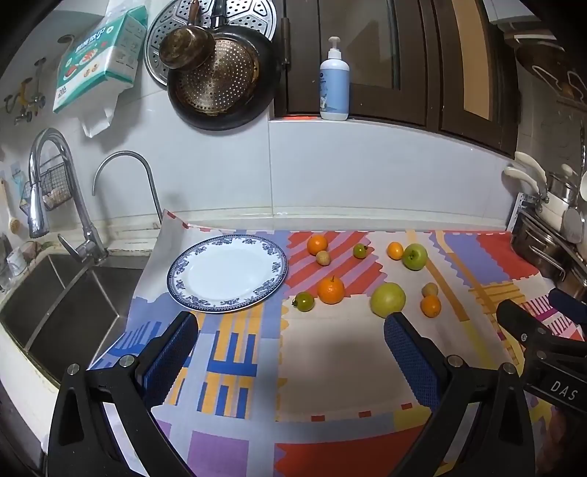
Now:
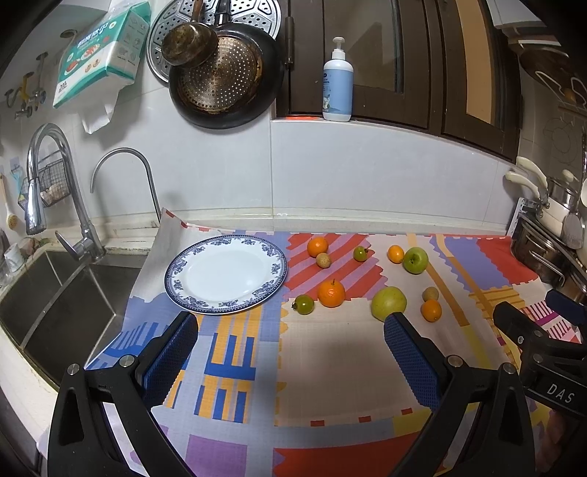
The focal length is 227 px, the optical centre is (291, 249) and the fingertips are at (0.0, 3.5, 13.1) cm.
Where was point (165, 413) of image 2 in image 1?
[168, 410]
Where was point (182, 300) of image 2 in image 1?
[185, 299]
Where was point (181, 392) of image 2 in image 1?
[184, 389]
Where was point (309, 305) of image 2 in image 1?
[310, 302]
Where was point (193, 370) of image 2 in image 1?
[196, 368]
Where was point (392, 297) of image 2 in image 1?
[391, 292]
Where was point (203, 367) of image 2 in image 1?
[205, 364]
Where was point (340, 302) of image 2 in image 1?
[340, 299]
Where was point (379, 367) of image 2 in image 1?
[378, 363]
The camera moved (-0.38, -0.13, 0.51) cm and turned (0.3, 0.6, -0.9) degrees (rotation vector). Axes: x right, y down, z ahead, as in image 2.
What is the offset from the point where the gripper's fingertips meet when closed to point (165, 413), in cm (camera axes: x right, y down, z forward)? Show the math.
Match in image 1: (168, 410)
Lens distortion: too large to triangulate
Estimated depth ~ 17.2 cm
Right of the camera ~ -14.0 cm
Down from the camera ~ 18.3 cm
From the fingertips = (right, down, depth) - fingertips = (-14.0, 18.3, 17.2) - (0.0, 3.5, 13.1) = (-14.0, 14.8, 4.1) cm
Between the fingers? no
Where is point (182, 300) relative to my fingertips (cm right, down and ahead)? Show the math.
Match in image 1: (185, 299)
Lens distortion: too large to triangulate
Estimated depth ~ 31.0 cm
Right of the camera ~ -16.5 cm
Down from the camera ~ 7.8 cm
From the fingertips = (right, down, depth) - fingertips = (-16.5, 7.8, 31.0) - (0.0, 3.5, 13.1) = (-16.5, 4.3, 17.9) cm
Between the fingers? no
